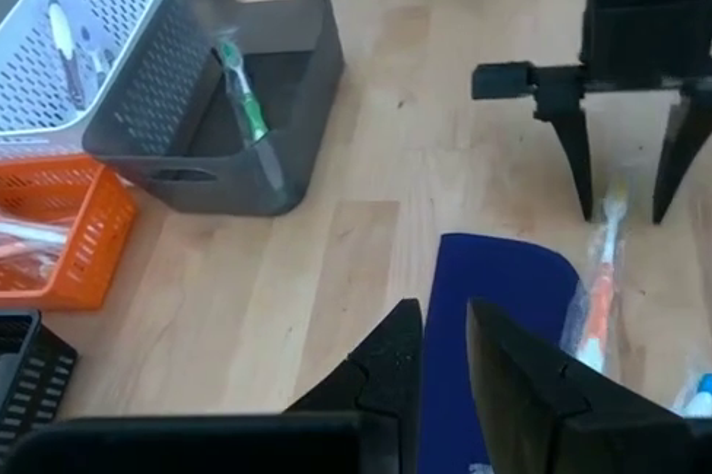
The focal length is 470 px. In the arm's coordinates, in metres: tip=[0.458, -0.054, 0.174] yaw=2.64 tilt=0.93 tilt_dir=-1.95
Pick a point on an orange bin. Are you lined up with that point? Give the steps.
Orange bin: pixel (47, 190)
Where the gripper would land if lowered straight down: (468, 437)
Error right in the picture ≈ -0.318 m
Error up in the picture ≈ 0.187 m
Picture right, in the arm's axes = (cos(yaw), sin(yaw)) = (cos(2.64), sin(2.64)) = (-0.877, 0.481)
Picture up, in the arm's axes = (-sin(yaw), cos(yaw)) = (-0.481, -0.877)
Move = error right * picture right + error up * picture up = -0.318 * (-0.877, 0.481) + 0.187 * (-0.481, -0.877) = (0.189, -0.317) m
New position = tip + move = (0.458, -0.054) + (0.189, -0.317) = (0.647, -0.371) m
Distance to move = sqrt(0.189^2 + (-0.317)^2) = 0.369 m
Lined up (within 0.02 m)? 0.369 >= 0.02, so no
